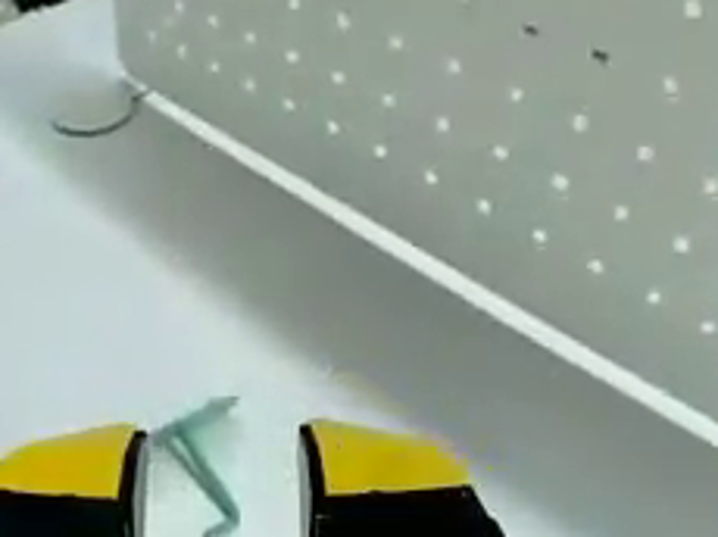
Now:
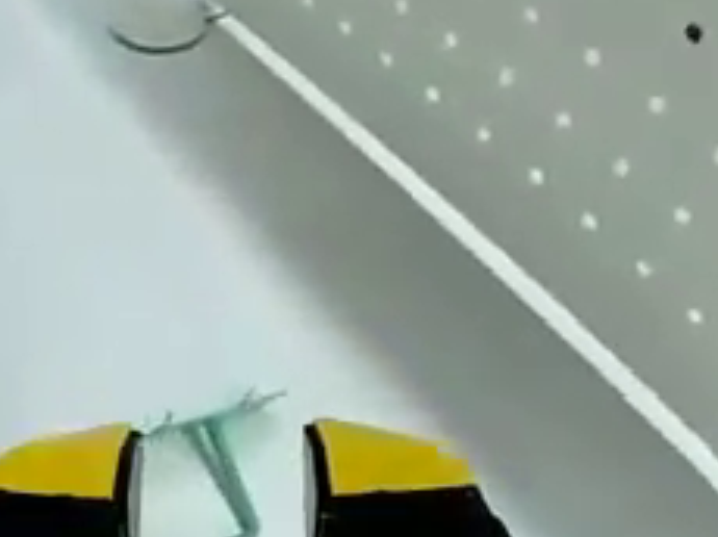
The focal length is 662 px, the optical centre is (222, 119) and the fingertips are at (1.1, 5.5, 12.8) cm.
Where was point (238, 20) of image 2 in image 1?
[163, 96]
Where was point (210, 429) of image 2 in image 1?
[192, 443]
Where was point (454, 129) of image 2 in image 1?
[398, 175]
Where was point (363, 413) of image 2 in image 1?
[354, 418]
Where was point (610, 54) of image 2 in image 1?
[530, 87]
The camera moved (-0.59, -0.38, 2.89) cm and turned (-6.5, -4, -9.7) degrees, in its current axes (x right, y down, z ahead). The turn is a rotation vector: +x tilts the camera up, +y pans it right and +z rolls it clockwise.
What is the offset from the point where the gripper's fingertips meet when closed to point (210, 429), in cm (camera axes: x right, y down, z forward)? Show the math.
Same point in image 1: (192, 443)
Lens distortion: too large to triangulate
Estimated depth ≈ 17.9 cm
Right of the camera ≈ -0.4 cm
Down from the camera ≈ 9.1 cm
From the fingertips = (right, down, depth) − fingertips = (-0.4, 9.1, 17.9) − (1.1, 5.5, 12.8) = (-1.5, 3.6, 5.1) cm
Between the fingers? no
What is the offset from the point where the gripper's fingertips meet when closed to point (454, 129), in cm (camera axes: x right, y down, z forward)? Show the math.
Same point in image 1: (398, 175)
Lens distortion: too large to triangulate
Estimated depth ≈ 24.3 cm
Right of the camera ≈ 8.9 cm
Down from the camera ≈ 0.4 cm
From the fingertips = (right, down, depth) − fingertips = (8.9, 0.4, 24.3) − (1.1, 5.5, 12.8) = (7.8, -5.1, 11.5) cm
Between the fingers? no
